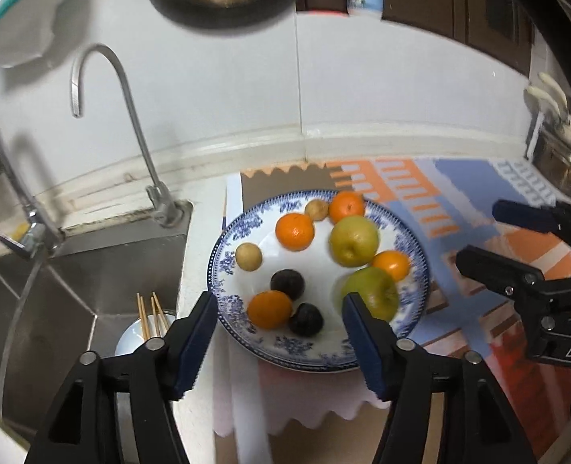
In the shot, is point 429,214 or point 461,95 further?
point 461,95

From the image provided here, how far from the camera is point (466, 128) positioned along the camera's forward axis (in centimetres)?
40.6

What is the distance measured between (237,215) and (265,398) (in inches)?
8.61

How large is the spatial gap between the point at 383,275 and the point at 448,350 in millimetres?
99

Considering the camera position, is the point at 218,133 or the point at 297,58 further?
the point at 218,133

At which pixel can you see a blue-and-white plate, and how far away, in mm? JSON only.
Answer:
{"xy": [227, 258], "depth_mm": 243}

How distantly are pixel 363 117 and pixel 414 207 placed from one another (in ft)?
0.601

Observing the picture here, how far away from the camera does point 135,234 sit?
318mm

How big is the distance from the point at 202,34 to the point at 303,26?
5.60 inches

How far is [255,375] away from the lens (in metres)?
0.167

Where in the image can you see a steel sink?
(42,302)

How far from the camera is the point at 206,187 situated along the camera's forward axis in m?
0.364

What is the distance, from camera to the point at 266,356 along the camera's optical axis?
0.167 meters

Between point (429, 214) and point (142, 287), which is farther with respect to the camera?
point (142, 287)

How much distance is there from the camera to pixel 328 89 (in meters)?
0.335

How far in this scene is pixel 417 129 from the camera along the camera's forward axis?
0.396m

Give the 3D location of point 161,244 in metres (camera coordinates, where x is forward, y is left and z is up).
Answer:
(0.318, 0.175, -0.018)

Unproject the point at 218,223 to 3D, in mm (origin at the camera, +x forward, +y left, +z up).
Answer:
(302, 84, 11)

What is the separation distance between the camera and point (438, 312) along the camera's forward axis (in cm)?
19.2
